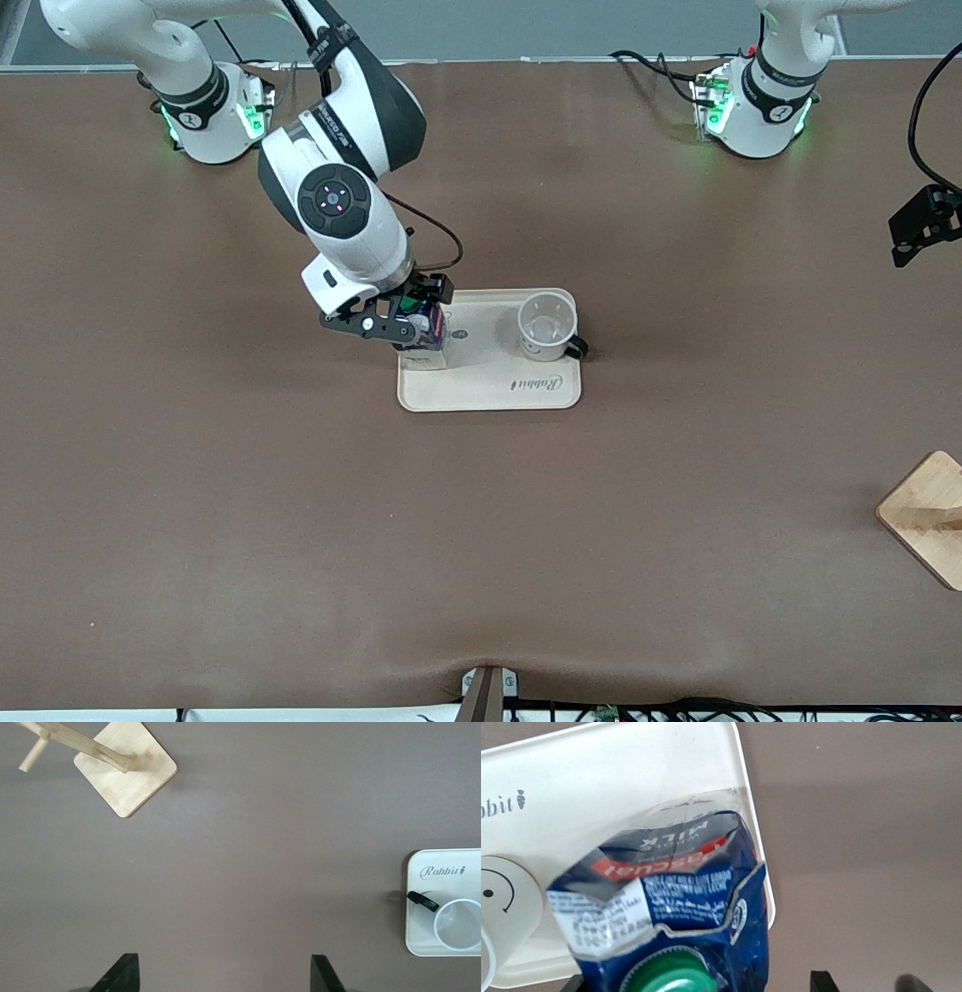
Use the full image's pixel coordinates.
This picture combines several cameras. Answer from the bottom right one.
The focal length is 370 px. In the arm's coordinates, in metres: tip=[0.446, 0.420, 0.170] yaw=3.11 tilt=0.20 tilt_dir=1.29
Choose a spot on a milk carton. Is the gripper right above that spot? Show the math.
Milk carton: at (677, 901)
Going straight down, the gripper lands at: (721, 853)
Error right in the image ~ -0.005 m
Error up in the image ~ 0.051 m, after correcting for the viewing angle (in raw pixels, the point is below the landing spot)
Image right, in the arm's axes = (cos(yaw), sin(yaw)) = (cos(3.11), sin(3.11)) = (-1.000, 0.032)
Image up, in the arm's axes = (-sin(yaw), cos(yaw)) = (-0.032, -1.000)
Move = error right * image right + error up * image up = -0.005 * (-1.000, 0.032) + 0.051 * (-0.032, -1.000) = (0.003, -0.051) m
Goal = tip + move = (0.446, 0.420) + (0.003, -0.051) = (0.449, 0.369) m
Distance to move = sqrt(0.003**2 + (-0.051)**2) = 0.051 m
Lined up (within 0.02 m)? 0.051 >= 0.02, so no
